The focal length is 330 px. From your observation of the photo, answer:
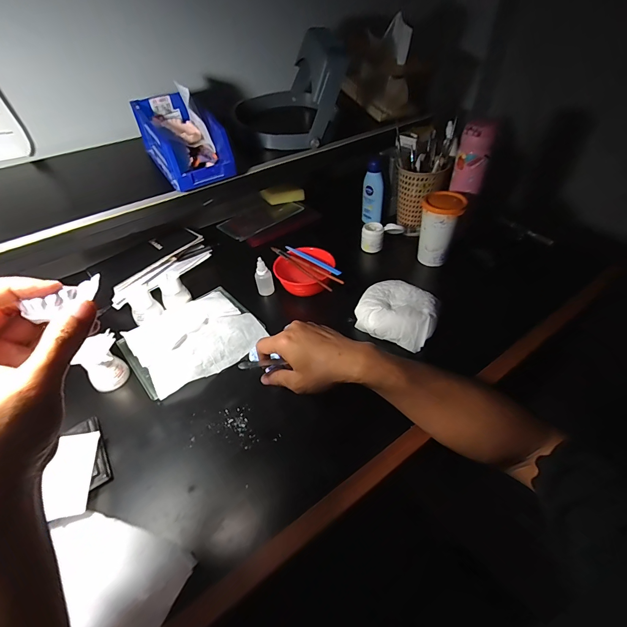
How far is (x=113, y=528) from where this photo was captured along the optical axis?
35.1 centimetres

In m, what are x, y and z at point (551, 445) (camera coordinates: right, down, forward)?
(0.249, 0.137, 0.342)

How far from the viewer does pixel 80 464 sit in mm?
383

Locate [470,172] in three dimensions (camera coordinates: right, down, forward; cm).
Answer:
(28.6, -25.7, 59.8)

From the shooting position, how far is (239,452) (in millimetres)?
409

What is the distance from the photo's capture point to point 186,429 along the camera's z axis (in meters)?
0.436

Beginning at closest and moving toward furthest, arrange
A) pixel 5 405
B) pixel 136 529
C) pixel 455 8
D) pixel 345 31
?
pixel 5 405 → pixel 136 529 → pixel 345 31 → pixel 455 8

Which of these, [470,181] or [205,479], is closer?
[205,479]

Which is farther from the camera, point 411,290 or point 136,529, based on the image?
point 411,290

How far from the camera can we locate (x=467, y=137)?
578 mm

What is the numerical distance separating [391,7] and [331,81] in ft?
0.910

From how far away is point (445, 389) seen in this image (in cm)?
36.0

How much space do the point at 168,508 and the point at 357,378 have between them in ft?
0.837

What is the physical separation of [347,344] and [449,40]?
105.4cm

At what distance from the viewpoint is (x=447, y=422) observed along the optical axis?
0.367 m

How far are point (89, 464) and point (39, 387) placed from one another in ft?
0.842

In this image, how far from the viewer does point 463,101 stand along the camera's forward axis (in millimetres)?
988

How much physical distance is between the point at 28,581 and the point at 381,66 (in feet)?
3.123

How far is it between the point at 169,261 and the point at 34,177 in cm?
25.5

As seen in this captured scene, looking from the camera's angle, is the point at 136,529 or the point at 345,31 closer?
the point at 136,529

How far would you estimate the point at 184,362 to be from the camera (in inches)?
19.52

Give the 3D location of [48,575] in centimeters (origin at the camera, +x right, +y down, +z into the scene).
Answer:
(-18.0, 17.8, 22.2)

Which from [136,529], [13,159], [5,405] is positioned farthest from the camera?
[13,159]
